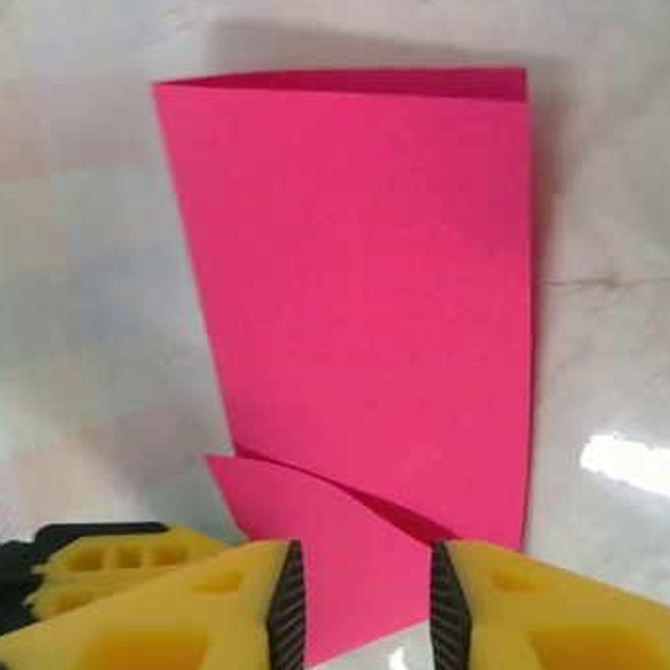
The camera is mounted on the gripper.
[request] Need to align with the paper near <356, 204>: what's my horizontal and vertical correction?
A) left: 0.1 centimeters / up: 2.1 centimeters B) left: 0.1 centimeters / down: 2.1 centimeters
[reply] A) left: 0.1 centimeters / up: 2.1 centimeters
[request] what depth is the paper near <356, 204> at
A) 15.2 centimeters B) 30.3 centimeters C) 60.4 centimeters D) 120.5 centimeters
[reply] A) 15.2 centimeters
